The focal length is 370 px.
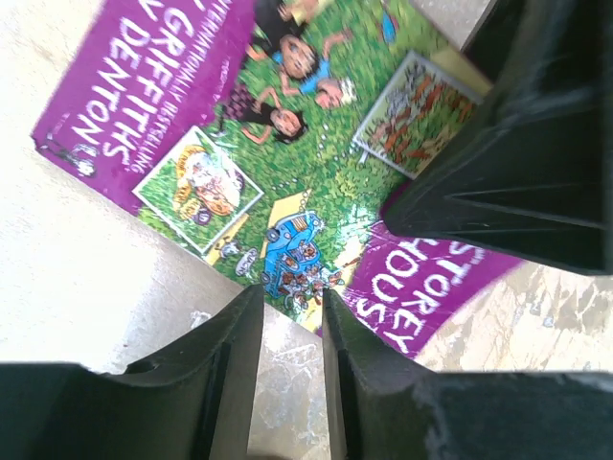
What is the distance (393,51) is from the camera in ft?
0.436

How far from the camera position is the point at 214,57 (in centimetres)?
13.8

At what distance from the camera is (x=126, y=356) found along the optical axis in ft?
0.612

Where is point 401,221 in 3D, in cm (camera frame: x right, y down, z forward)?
(3.5, -0.4, 14.9)

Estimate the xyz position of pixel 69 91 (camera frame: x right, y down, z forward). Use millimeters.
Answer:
(-92, -53, 139)

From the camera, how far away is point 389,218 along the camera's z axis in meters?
0.152

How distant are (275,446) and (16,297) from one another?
15.4 cm

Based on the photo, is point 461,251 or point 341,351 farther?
point 461,251

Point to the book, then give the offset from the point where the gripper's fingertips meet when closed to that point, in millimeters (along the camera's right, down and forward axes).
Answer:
[287, 163], offset (-2, -53, 4)

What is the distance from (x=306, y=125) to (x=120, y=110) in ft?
0.236

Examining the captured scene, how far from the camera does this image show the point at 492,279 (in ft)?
0.568

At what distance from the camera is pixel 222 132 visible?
14.8 centimetres

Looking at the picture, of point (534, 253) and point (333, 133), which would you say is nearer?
point (534, 253)

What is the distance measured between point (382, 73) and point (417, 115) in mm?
21

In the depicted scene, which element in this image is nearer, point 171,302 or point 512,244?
point 512,244

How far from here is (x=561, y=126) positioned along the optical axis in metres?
0.090

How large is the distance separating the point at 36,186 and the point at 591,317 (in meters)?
0.343

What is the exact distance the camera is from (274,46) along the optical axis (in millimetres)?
135
